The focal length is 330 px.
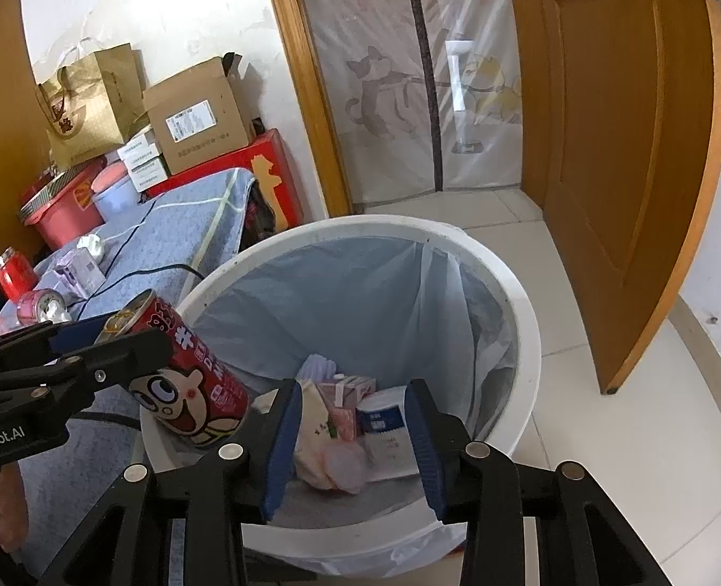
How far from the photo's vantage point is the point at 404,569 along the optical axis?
14.9cm

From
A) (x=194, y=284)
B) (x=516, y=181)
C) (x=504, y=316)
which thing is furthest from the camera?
(x=516, y=181)

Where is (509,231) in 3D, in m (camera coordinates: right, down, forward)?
(0.543, -0.228, 1.098)

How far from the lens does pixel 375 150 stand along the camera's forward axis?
4.023 ft

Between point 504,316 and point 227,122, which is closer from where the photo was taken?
point 504,316

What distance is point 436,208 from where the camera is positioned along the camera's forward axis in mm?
1291

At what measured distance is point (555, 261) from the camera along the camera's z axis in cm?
93.2

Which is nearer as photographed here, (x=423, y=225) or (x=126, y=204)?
(x=423, y=225)

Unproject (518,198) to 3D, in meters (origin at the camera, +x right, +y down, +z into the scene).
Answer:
(0.680, -0.410, 1.254)

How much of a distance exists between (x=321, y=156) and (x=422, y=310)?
83.4cm

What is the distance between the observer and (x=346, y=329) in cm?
29.4

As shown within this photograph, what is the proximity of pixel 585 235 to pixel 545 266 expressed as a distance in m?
0.22

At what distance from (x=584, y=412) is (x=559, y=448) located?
109 millimetres

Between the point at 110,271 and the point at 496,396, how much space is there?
1.367 feet

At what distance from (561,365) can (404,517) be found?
744 millimetres

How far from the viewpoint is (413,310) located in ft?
0.86

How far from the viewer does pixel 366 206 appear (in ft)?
4.50

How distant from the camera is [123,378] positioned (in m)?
0.10

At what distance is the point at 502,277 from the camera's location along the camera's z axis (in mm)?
183

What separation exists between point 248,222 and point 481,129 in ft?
3.74

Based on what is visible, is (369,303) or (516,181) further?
(516,181)

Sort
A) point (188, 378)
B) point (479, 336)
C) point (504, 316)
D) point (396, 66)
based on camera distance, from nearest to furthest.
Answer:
point (188, 378) → point (504, 316) → point (479, 336) → point (396, 66)

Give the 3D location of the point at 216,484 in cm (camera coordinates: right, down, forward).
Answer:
(-3.2, 4.3, 6.0)
